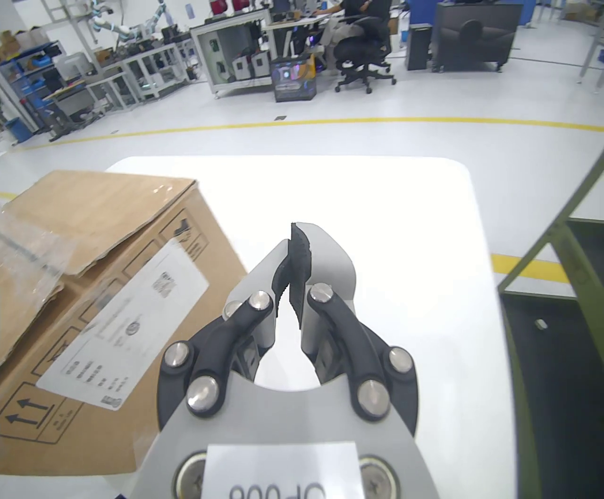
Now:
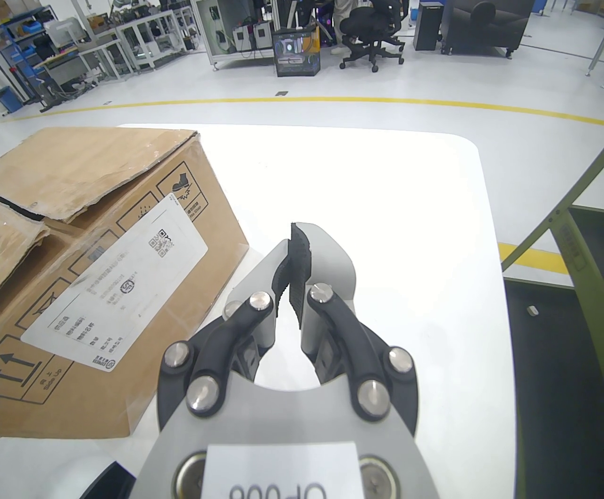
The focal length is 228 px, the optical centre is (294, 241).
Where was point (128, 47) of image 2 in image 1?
[133, 79]
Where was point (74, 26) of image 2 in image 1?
[82, 60]
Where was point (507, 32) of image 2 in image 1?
[496, 46]
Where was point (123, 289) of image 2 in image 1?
[128, 331]
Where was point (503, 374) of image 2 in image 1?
[501, 401]
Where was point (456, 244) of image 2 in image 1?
[449, 268]
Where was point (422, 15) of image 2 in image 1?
[411, 37]
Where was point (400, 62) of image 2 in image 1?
[393, 82]
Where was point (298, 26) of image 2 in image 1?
[294, 54]
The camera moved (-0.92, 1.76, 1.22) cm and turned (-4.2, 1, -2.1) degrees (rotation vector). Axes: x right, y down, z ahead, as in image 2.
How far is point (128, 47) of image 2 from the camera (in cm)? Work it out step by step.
Same point in image 1: (133, 79)
Lens distortion: too large to triangulate
Depth by eye: about 337.8 cm
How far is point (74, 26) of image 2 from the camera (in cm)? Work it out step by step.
Same point in image 1: (82, 60)
Lens distortion: too large to triangulate
Depth by eye: about 308.9 cm
